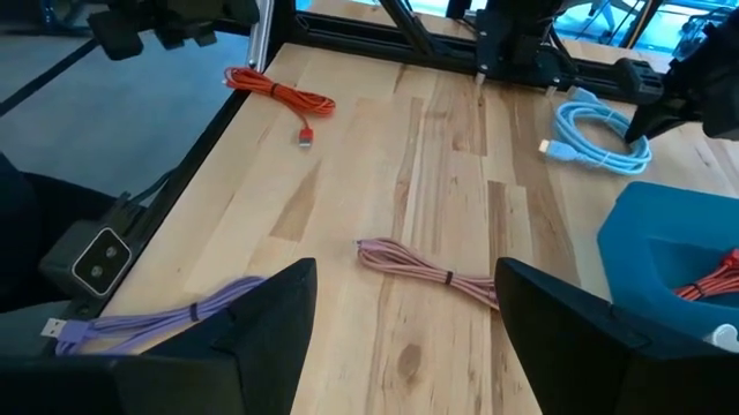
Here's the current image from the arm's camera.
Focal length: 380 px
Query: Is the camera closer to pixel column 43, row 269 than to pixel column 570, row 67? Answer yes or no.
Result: Yes
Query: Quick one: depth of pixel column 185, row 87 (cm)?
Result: 184.2
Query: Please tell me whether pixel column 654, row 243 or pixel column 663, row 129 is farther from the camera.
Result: pixel column 663, row 129
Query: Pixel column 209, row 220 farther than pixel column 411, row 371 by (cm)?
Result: 7.1
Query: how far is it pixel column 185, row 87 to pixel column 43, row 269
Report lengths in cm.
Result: 185.2
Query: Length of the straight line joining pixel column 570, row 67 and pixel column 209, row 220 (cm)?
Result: 54.6
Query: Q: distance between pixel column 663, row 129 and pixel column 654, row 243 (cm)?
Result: 16.0
